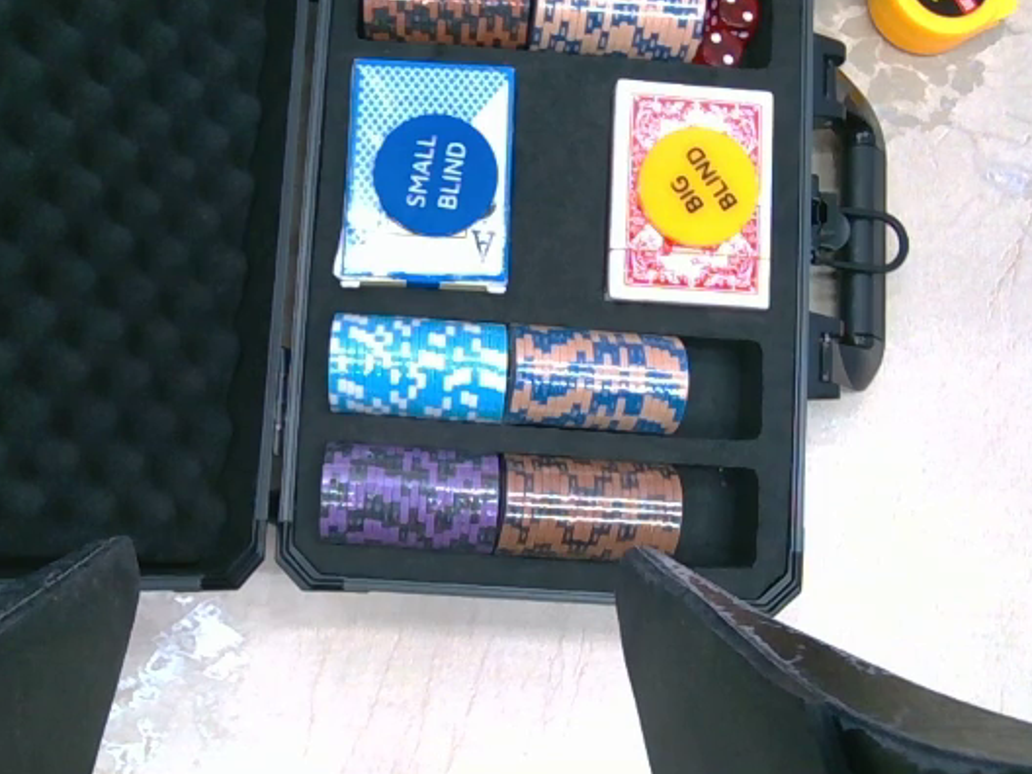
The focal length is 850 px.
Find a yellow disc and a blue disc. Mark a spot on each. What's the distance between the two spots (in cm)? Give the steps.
Yellow disc: at (696, 176), depth ≈ 33.6 cm
Blue disc: at (438, 167), depth ≈ 33.0 cm
Difference across the image ≈ 10.3 cm
Depth difference = 33.6 − 33.0 = 0.6 cm
Straight-line distance = √(difference across the image² + depth difference²) = √(10.3² + 0.6²) = 10.3 cm
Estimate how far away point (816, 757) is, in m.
0.075
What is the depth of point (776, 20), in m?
0.354
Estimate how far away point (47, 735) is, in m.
0.111
